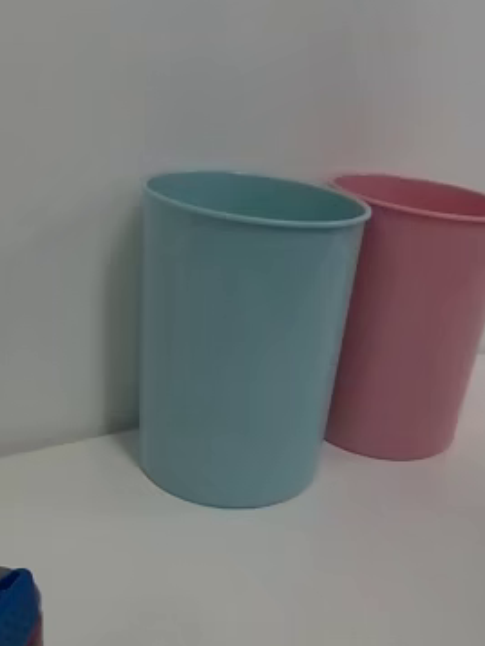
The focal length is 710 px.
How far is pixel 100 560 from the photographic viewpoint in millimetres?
472

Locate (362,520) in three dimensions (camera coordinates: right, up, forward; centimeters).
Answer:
(9.3, -15.3, 53.4)

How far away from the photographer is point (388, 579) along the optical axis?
18.34 inches

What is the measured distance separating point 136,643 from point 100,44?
0.394 meters

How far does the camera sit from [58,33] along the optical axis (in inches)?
19.73

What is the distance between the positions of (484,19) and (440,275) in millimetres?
294

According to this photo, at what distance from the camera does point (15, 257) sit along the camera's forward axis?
0.535m

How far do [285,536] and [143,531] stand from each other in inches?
3.99

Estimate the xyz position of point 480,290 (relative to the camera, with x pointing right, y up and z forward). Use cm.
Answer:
(19.6, 2.7, 57.5)

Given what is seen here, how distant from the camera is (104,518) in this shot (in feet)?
1.691

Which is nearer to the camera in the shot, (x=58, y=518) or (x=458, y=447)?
(x=58, y=518)

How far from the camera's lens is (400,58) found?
25.59 inches

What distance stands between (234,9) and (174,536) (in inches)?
15.45

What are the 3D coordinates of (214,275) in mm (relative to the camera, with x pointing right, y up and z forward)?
(-18, 30, 473)

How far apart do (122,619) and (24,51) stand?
36.8cm

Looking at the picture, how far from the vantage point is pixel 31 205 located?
1.734ft

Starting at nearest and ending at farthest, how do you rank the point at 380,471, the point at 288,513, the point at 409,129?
the point at 288,513 < the point at 380,471 < the point at 409,129

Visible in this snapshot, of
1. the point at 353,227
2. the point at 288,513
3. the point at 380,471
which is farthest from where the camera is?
the point at 380,471

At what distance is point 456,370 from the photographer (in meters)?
0.601

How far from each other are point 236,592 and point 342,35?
454mm

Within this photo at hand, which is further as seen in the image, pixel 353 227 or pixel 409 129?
pixel 409 129

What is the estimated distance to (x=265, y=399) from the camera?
506 millimetres
